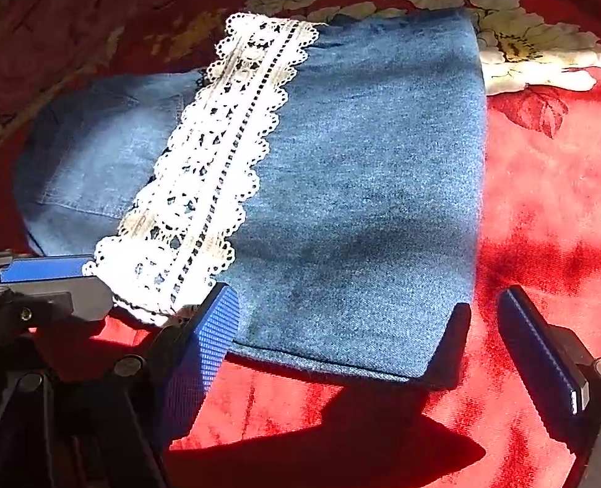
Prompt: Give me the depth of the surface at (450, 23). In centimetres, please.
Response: 19.2

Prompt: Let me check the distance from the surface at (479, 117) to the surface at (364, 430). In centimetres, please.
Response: 14.3

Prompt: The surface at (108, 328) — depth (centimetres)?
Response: 19.0

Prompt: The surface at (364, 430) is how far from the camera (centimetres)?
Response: 12.4

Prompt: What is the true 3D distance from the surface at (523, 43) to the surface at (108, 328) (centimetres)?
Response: 32.7

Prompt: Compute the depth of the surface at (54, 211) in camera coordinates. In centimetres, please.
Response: 21.0

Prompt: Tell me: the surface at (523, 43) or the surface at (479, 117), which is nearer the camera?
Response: surface at (479, 117)

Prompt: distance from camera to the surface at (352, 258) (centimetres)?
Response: 13.9

